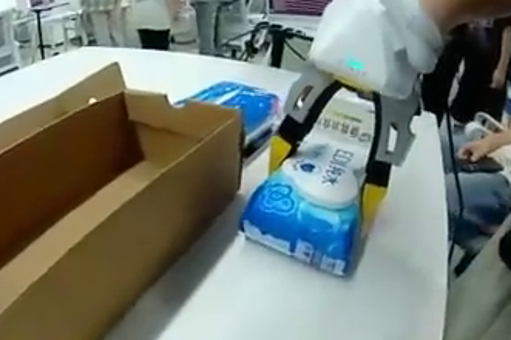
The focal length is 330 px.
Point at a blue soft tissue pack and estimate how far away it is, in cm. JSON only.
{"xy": [301, 214], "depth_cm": 25.1}
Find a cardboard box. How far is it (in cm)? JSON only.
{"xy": [33, 234], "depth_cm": 28.1}
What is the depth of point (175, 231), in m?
0.252
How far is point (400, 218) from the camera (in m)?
0.328
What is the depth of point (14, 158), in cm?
24.5
